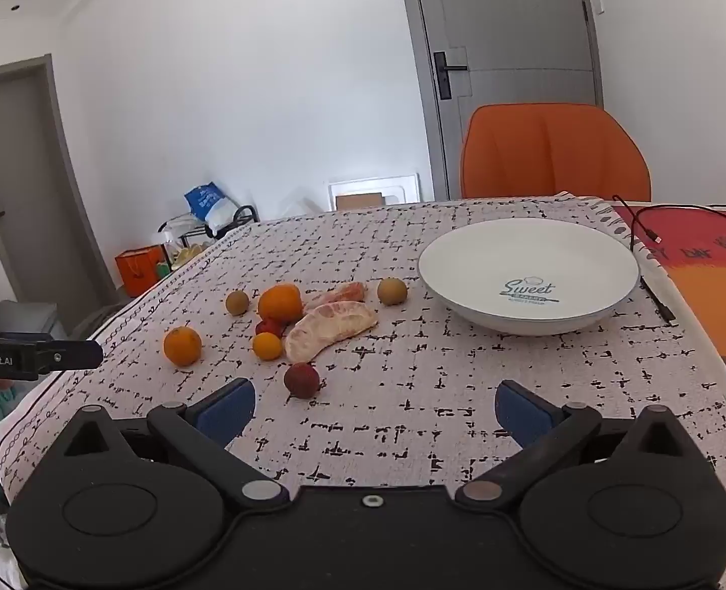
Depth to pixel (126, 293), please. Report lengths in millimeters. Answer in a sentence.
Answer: The camera is separated from pixel (126, 293) by 2462 mm.
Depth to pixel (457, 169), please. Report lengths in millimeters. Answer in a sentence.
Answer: The camera is separated from pixel (457, 169) by 1701 mm.
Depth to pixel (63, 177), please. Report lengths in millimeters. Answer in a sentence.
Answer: The camera is separated from pixel (63, 177) by 1923 mm.
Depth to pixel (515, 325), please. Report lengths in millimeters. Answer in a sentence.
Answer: The camera is separated from pixel (515, 325) by 247 mm.
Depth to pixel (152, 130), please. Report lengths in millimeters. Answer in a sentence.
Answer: The camera is separated from pixel (152, 130) by 1934 mm.
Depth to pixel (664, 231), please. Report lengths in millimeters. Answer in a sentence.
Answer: The camera is separated from pixel (664, 231) by 400 mm.
